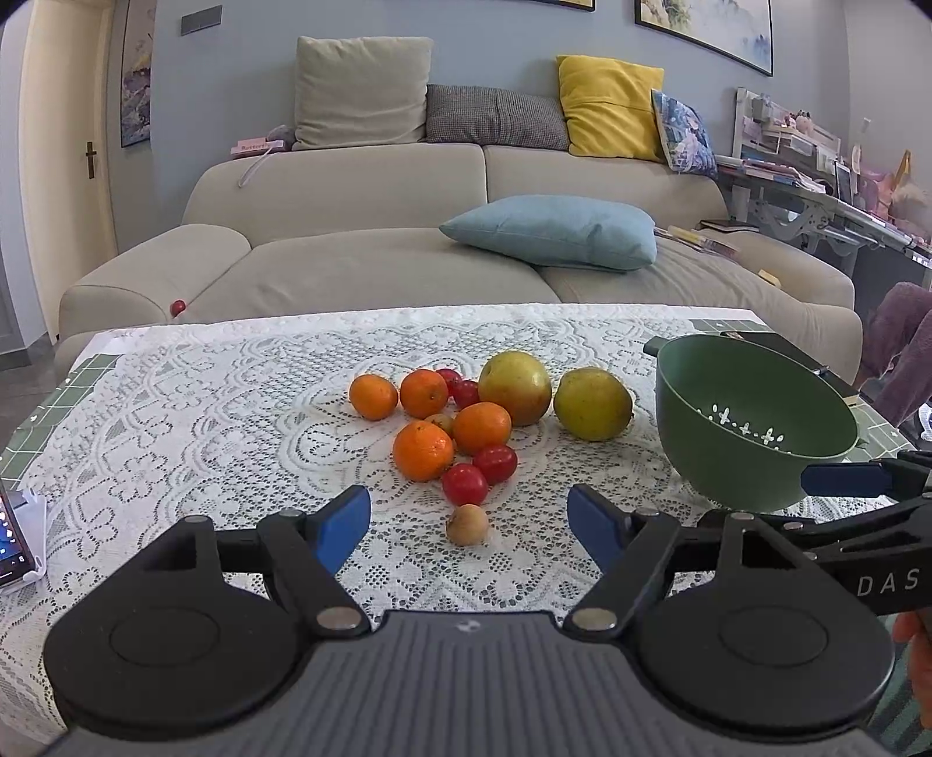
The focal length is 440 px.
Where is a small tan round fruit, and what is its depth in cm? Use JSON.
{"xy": [467, 529], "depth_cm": 26.5}
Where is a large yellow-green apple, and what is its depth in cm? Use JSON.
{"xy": [516, 382], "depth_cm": 36.0}
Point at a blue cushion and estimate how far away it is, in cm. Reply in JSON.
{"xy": [539, 229], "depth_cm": 83.1}
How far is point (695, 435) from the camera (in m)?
0.276
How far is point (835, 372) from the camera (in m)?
0.906
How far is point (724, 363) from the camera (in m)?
0.388
